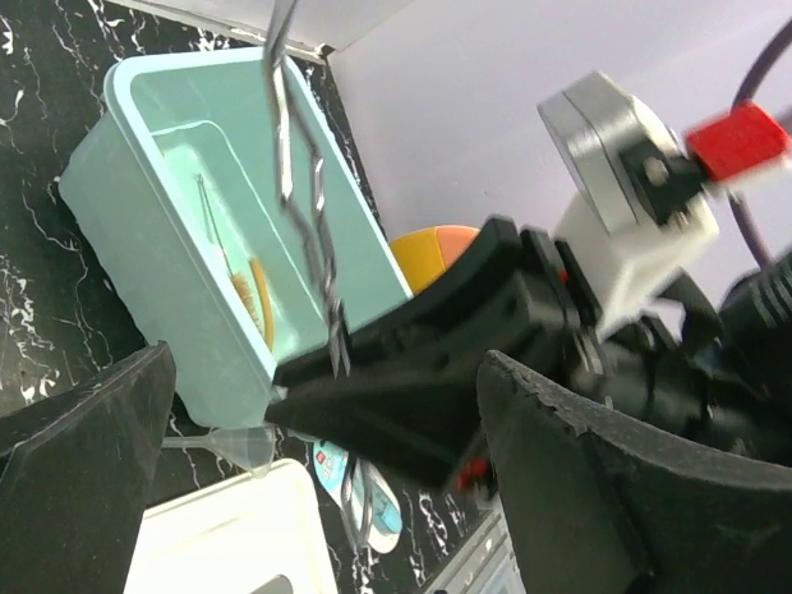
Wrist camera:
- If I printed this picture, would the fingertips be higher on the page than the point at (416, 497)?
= yes
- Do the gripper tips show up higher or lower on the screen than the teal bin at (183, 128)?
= lower
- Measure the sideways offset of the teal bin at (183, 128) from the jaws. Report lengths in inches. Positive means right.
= -5.4
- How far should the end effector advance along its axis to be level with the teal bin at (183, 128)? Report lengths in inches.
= 14.7
